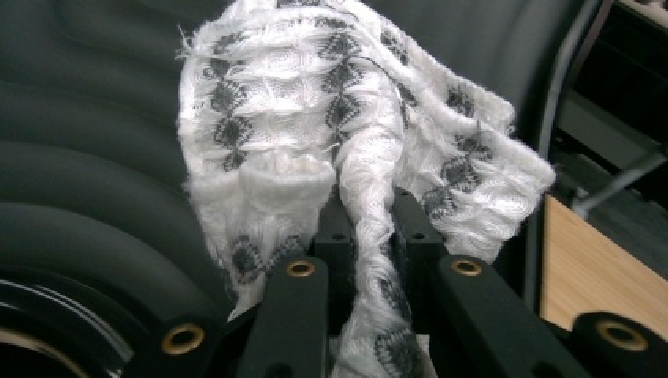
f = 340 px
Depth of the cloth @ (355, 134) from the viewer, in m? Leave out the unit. 0.107
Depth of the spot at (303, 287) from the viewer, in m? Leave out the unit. 0.066
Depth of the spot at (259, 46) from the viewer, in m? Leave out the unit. 0.112
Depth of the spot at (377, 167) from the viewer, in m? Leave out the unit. 0.098
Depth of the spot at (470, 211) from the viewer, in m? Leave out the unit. 0.120
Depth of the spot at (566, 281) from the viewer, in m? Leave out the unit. 0.319
